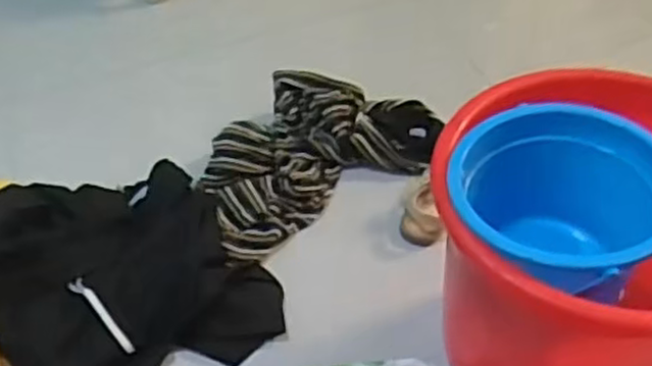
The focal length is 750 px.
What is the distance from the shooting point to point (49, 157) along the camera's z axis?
122.6 centimetres

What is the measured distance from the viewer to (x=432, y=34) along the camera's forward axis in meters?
2.344

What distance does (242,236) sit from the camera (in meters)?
1.068

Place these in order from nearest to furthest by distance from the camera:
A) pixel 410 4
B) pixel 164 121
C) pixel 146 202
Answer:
pixel 146 202 < pixel 164 121 < pixel 410 4

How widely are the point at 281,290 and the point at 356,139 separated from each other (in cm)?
28.4

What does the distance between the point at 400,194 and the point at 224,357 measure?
36.1cm

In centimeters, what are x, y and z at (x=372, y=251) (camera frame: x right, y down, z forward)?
(6.7, 9.8, 108.0)

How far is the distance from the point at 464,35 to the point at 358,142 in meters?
1.320

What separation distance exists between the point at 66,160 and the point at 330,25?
1088 millimetres

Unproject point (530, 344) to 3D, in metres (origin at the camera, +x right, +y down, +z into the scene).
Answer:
(0.214, 0.170, 0.796)

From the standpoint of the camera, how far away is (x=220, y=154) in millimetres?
1160

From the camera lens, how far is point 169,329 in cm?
93.5

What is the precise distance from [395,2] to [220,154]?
1200 mm

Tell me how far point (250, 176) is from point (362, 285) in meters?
0.234

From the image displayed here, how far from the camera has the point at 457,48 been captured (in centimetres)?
235.5

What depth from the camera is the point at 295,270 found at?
1.056 meters

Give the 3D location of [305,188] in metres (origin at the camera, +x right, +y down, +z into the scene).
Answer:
(-0.031, 0.008, 1.112)

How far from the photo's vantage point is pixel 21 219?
95.7cm

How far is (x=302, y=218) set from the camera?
110.2cm

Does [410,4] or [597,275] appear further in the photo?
[410,4]

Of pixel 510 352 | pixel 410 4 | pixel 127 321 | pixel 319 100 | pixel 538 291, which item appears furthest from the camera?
pixel 410 4

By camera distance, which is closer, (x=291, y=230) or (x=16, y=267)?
(x=16, y=267)

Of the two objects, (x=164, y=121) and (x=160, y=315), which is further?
(x=164, y=121)
